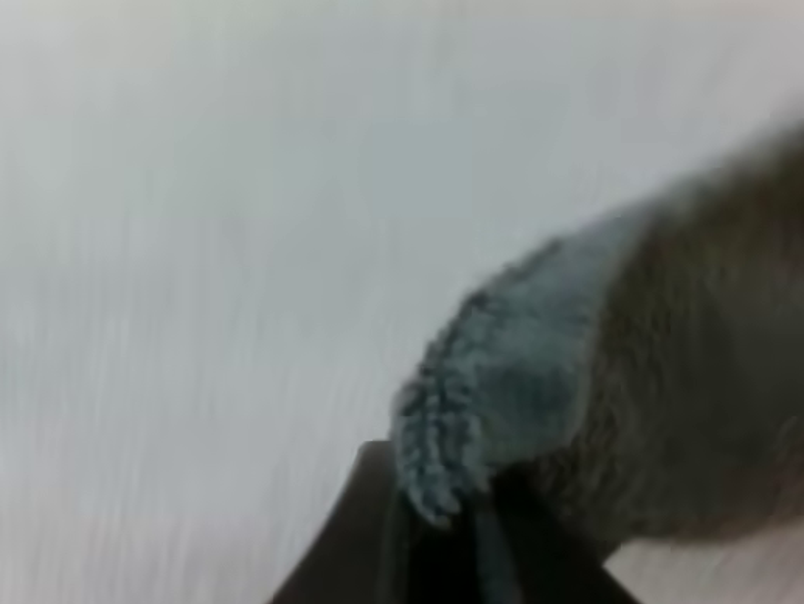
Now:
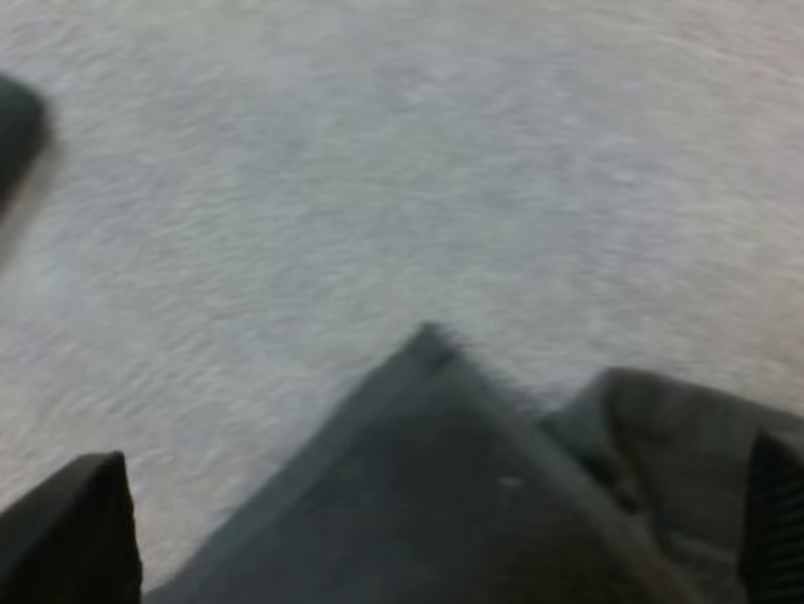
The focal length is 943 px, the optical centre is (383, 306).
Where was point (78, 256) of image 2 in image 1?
[25, 445]
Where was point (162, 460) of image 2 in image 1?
[138, 602]
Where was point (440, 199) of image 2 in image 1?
[306, 302]
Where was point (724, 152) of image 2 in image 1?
[526, 190]
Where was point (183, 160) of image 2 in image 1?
[89, 333]
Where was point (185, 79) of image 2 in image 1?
[73, 261]
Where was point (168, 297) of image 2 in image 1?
[107, 457]
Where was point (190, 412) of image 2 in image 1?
[150, 553]
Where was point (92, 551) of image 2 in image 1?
on the gripper
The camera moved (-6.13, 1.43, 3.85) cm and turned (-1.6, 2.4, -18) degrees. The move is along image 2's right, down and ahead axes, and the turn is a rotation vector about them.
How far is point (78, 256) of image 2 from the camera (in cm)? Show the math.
In image 1: (25, 445)
Lens distortion: small
Corrected for the turn = (25, 445) rotated by (1.6, -2.4, 18) degrees = (-41, 296)
Parallax in x = -41 - 78 = -119 px
Pixels from centre = -41 - 383 = -424 px
Depth = (focal length · move right - pixels from centre · move ahead) / parallax = (943 · (-6.13) - (-424) · 3.85) / (-119) = (-5780.59 - (-1632.4)) / (-119) = -4148.19 / (-119) = 34.9 cm
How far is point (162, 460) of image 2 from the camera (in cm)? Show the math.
In image 1: (138, 602)
Lens distortion: small
Corrected for the turn = (138, 602) rotated by (1.6, -2.4, 18) degrees = (22, 481)
Parallax in x = 22 - 162 = -140 px
Pixels from centre = 22 - 383 = -361 px
Depth = (focal length · move right - pixels from centre · move ahead) / parallax = (943 · (-6.13) - (-361) · 3.85) / (-140) = (-5780.59 - (-1389.85)) / (-140) = -4390.74 / (-140) = 31.4 cm
